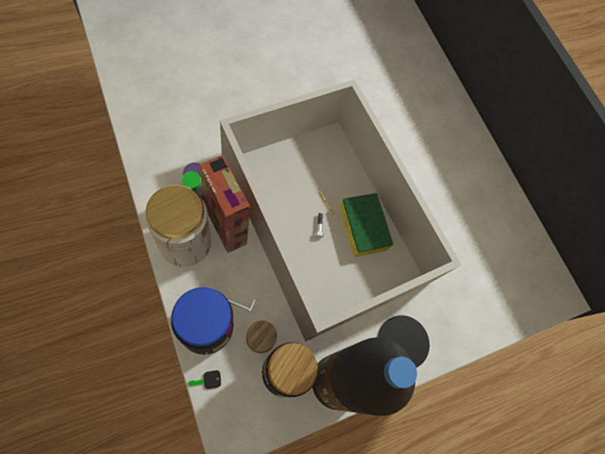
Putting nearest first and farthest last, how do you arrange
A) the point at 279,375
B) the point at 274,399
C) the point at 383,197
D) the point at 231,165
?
the point at 279,375 → the point at 274,399 → the point at 231,165 → the point at 383,197

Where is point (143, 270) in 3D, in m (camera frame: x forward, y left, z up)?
(1.566, 0.557, -0.152)

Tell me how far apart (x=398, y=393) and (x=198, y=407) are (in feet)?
1.176

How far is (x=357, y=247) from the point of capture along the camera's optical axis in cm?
79.0

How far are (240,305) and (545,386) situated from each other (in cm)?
138.6

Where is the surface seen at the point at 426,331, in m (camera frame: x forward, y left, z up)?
(0.793, -0.220, -0.184)

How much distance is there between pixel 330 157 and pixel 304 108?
121 millimetres

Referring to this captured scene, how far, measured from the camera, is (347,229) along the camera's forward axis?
0.825 m

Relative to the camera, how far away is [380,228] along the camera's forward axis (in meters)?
0.809

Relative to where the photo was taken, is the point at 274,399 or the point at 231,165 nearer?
the point at 274,399

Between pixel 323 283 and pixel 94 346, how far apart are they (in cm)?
101.7

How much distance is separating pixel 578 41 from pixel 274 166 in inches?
86.47

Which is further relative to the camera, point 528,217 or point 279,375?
point 528,217

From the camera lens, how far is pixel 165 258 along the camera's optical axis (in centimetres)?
75.9

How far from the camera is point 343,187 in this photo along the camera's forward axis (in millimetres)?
867

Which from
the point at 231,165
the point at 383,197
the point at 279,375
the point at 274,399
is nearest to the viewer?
the point at 279,375

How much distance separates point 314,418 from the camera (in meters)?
0.717

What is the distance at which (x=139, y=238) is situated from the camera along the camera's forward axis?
1.603 metres

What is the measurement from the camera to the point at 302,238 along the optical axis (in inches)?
32.20

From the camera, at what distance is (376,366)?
482 millimetres

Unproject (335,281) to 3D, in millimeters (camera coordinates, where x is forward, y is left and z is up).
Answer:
(798, -59, -98)

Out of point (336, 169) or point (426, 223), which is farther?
point (336, 169)

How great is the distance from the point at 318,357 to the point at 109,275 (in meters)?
1.054
